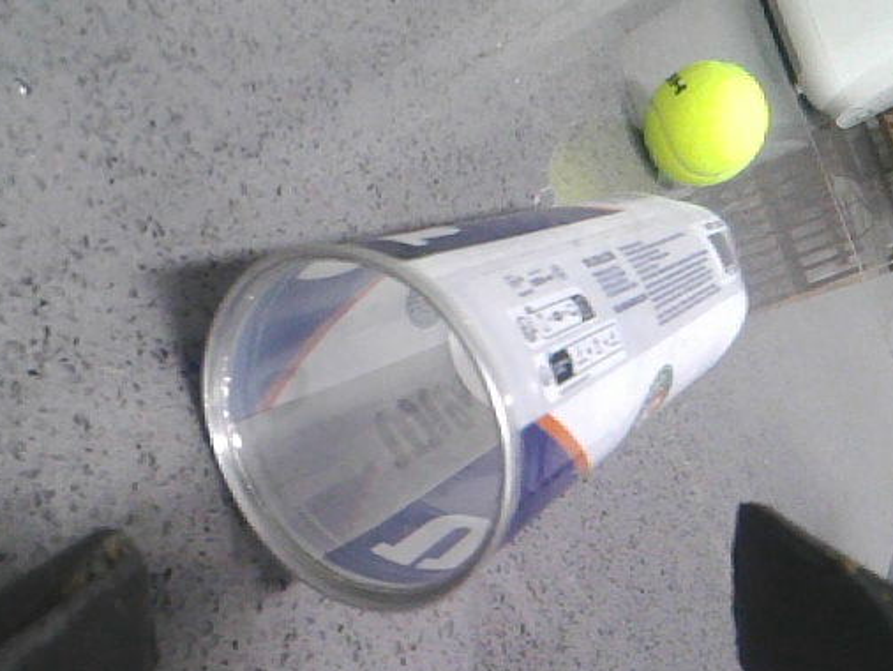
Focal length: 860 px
distance from camera to the can?
Answer:
24.8 centimetres
width of the tennis ball near (708, 115)?
Answer:
6.7 centimetres
